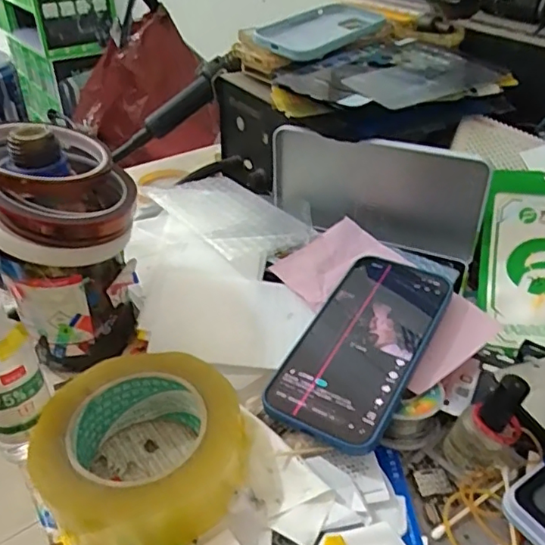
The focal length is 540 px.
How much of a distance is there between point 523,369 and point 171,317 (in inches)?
10.07

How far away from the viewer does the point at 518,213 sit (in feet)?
1.524

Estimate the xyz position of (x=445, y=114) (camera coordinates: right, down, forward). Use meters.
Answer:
(0.158, -0.144, 0.497)

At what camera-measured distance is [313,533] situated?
0.310 metres

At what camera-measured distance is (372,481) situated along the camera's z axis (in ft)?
1.106

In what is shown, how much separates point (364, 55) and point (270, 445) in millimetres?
396

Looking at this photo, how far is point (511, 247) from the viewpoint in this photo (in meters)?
0.458

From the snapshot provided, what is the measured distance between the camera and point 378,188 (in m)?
0.487

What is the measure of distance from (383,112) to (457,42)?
0.715 ft

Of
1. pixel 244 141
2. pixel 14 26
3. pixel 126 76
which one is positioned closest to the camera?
pixel 244 141

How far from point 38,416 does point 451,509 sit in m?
0.261

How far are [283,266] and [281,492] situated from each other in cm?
19.1

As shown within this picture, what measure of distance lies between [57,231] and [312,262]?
0.689 feet

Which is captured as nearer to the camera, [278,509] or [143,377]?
[278,509]

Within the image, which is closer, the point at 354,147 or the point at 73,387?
the point at 73,387

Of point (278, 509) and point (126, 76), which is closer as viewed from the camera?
point (278, 509)

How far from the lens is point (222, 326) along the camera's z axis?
405 millimetres

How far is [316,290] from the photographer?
1.434 ft

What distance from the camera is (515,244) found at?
0.459m

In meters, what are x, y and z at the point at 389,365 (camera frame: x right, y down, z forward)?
(0.079, 0.063, 0.369)

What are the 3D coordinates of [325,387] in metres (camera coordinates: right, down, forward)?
(0.035, 0.077, 0.362)

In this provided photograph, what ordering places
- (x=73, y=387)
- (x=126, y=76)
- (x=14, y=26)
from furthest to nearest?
(x=14, y=26) > (x=126, y=76) > (x=73, y=387)

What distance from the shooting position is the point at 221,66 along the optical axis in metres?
0.629
